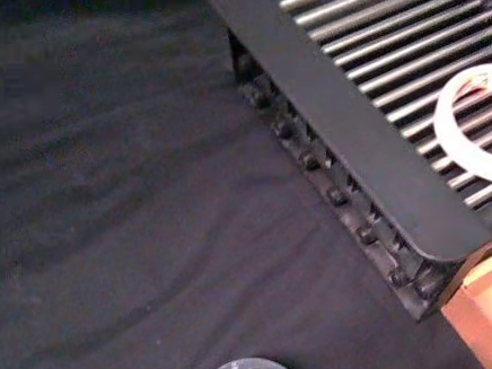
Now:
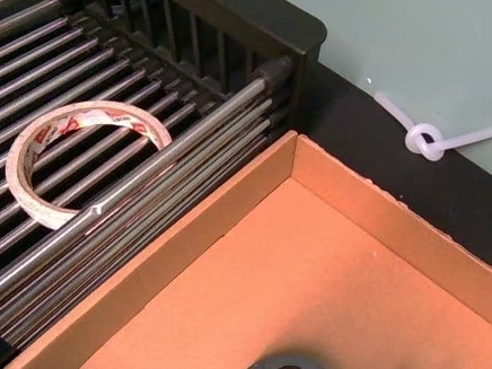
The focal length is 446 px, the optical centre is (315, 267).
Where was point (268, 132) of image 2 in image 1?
out of view
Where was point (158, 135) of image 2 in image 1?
out of view
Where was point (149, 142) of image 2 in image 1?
out of view
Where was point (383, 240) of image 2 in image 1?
out of view
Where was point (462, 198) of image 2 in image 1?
out of view
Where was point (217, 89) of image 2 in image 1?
out of view
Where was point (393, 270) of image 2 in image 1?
out of view
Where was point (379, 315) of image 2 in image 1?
out of view
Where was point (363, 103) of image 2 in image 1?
out of view
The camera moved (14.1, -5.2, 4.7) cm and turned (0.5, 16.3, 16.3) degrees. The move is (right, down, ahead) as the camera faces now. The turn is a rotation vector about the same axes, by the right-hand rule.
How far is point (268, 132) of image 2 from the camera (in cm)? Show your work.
Same point in image 1: out of view, so can't triangulate
Depth: about 27.3 cm
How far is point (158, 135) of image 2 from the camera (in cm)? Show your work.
Same point in image 1: out of view, so can't triangulate
Depth: about 27.6 cm
